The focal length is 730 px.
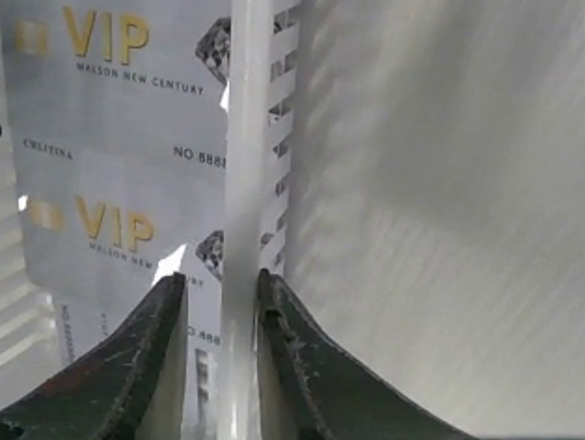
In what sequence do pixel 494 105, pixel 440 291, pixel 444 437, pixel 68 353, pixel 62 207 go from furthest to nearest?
pixel 68 353 > pixel 62 207 > pixel 440 291 > pixel 494 105 > pixel 444 437

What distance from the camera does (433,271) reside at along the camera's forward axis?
169 mm

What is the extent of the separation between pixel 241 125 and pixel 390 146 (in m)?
0.040

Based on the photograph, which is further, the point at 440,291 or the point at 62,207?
the point at 62,207

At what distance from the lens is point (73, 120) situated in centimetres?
18.3

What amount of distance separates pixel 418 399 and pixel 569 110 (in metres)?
0.080

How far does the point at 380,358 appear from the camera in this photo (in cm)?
18.4

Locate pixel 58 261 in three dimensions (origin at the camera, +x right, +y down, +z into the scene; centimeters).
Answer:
(-6.7, 1.2, 20.6)

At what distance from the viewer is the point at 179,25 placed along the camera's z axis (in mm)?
159

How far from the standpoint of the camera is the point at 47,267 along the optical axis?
20.8cm

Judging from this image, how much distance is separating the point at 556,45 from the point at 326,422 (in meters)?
0.094

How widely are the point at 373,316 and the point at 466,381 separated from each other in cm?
2.6

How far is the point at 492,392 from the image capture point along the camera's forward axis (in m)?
0.174

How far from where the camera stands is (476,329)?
170 millimetres

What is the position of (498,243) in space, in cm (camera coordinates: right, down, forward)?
(4.4, 0.5, 16.0)

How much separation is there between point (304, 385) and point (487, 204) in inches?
3.22

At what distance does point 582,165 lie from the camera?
0.481 feet

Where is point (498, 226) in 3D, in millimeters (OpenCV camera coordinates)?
(43, 1, 158)

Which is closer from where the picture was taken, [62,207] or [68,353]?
[62,207]

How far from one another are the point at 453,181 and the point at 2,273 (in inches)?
5.11

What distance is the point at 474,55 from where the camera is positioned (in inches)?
5.80

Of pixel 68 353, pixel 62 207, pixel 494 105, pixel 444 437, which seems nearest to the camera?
pixel 444 437

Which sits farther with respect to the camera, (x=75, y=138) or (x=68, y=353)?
(x=68, y=353)
